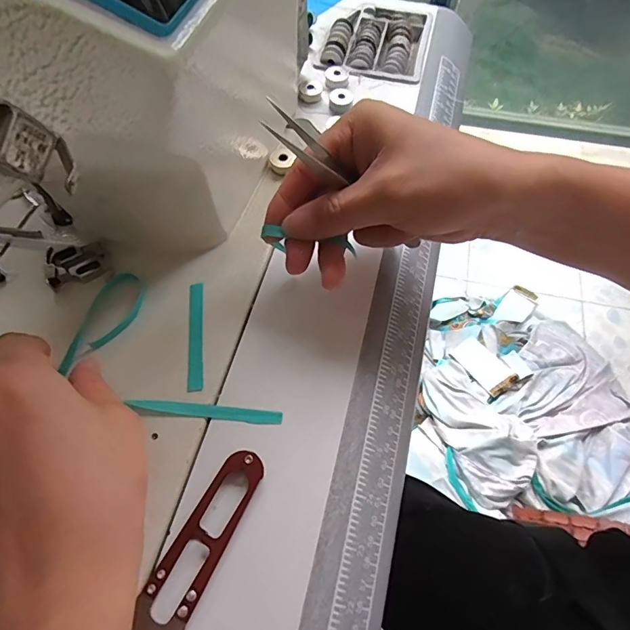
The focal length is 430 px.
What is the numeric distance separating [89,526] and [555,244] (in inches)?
10.73

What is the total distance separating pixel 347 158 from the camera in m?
0.232

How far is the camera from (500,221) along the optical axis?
23.5 centimetres

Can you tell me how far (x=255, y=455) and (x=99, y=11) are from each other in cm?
19.9

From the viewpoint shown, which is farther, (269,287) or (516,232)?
(269,287)

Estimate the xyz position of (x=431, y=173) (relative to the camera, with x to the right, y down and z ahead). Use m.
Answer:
(0.056, -0.069, 0.208)

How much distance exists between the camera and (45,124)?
130 mm

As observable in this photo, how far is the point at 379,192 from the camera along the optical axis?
213 mm

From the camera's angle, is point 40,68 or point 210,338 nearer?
point 40,68

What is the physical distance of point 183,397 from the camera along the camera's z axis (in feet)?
0.812

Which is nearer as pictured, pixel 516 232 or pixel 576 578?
pixel 516 232

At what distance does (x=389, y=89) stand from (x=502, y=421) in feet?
2.341

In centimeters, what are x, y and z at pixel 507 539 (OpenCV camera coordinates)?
(17.7, 20.7, 39.5)

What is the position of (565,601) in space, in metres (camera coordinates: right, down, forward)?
(0.200, 0.229, 0.343)

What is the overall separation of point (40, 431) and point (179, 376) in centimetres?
9.7

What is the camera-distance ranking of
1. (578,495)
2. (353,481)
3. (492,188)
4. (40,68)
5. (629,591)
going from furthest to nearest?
(578,495), (629,591), (353,481), (492,188), (40,68)

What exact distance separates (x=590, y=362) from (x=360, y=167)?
1.020m

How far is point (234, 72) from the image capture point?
35.3 centimetres

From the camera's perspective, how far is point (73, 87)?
0.436ft

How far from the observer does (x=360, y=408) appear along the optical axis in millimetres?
248

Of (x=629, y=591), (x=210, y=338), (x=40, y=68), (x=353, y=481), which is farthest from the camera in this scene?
(x=629, y=591)

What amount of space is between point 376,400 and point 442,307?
86.4cm

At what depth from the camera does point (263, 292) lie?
0.923 feet
